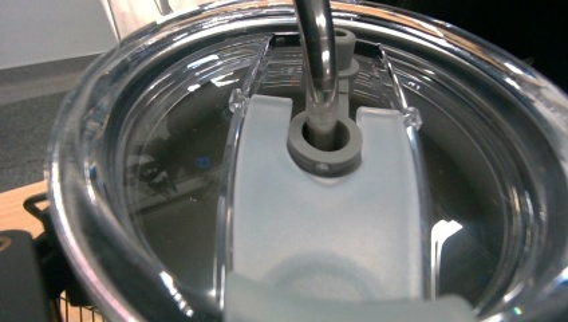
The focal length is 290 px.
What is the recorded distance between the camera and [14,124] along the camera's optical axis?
1.133 m

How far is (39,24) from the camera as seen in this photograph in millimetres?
1219

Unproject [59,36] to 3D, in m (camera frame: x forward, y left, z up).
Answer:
(1.275, 0.993, 0.550)

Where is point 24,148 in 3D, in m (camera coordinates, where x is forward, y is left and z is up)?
(1.061, 0.954, 0.048)

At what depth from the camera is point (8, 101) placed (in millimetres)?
1213

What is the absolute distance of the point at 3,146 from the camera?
1.060 meters

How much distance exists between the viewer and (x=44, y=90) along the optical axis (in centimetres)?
126.7

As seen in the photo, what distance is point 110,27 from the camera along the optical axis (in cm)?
134.0

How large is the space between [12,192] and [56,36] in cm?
138.3

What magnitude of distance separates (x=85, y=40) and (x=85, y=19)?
96mm

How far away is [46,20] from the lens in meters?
1.219

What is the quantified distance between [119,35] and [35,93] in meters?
0.523

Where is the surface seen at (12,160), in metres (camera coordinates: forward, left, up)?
(1.023, 0.962, 0.003)

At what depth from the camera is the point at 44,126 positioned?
1136mm

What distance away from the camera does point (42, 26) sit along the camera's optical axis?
1.224m
